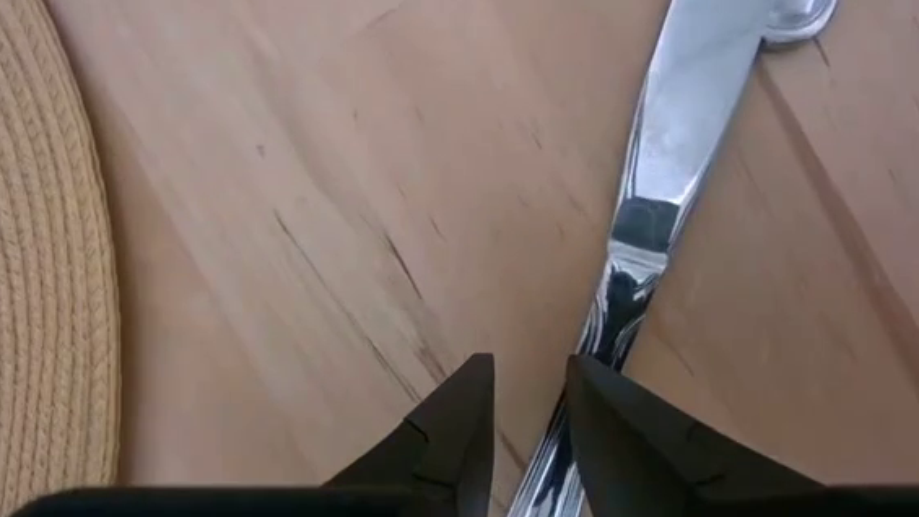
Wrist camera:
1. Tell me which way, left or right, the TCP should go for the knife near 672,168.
Right
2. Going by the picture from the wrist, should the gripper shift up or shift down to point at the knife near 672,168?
Up
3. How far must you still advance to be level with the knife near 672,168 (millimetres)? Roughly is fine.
15 millimetres
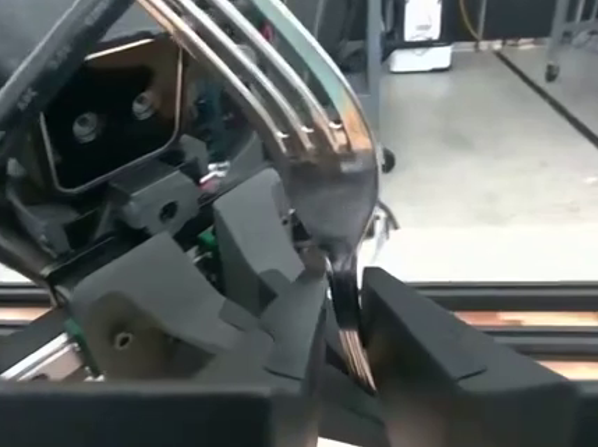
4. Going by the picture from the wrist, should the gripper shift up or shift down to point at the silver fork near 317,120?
Up
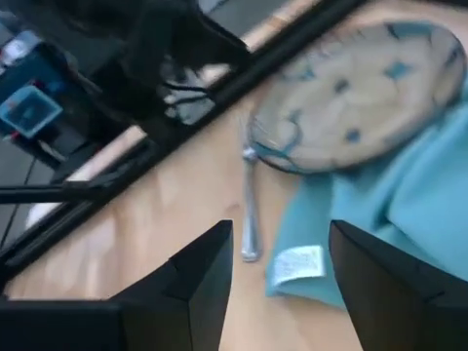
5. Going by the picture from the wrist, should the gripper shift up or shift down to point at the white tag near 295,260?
Down
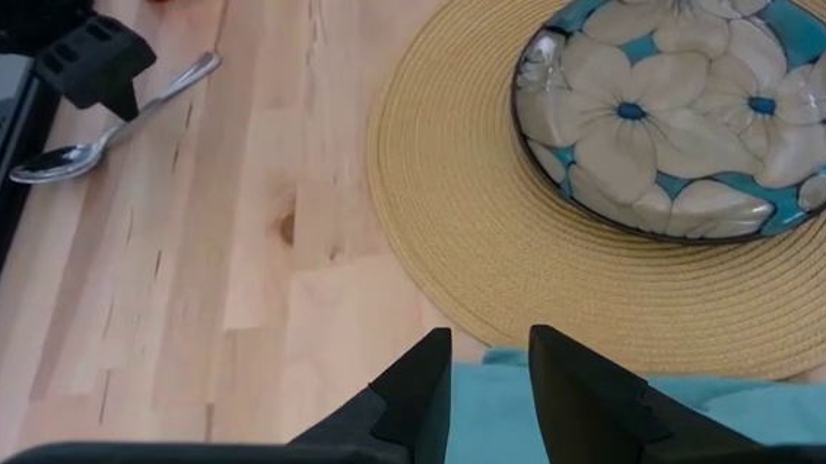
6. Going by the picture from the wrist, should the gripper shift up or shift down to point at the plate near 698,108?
Up
